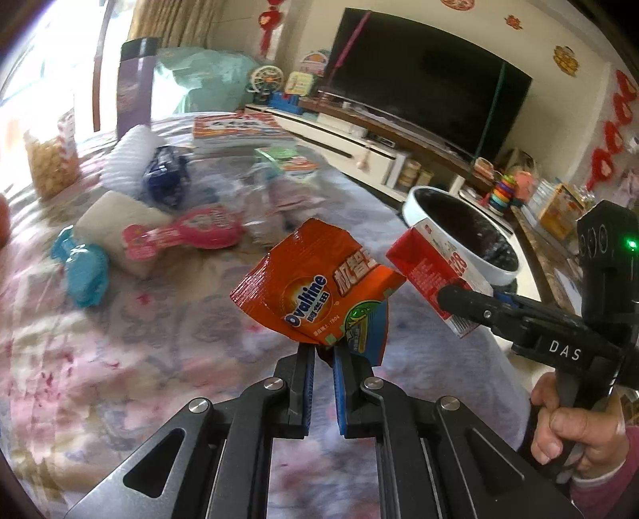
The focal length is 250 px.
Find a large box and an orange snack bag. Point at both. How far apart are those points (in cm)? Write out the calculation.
Large box: at (422, 254), depth: about 15.1 cm
Orange snack bag: at (316, 285), depth: about 10.3 cm
Gap across the image: about 7.0 cm
Depth gap = 15.1 - 10.3 = 4.8 cm
Distance = sqrt(gap across the image^2 + depth gap^2) = sqrt(7.0^2 + 4.8^2) = 8.5 cm
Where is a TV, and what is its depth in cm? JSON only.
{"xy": [418, 72], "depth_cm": 96.0}
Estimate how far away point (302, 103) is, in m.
1.255
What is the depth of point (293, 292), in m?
0.102
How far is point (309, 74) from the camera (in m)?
1.243
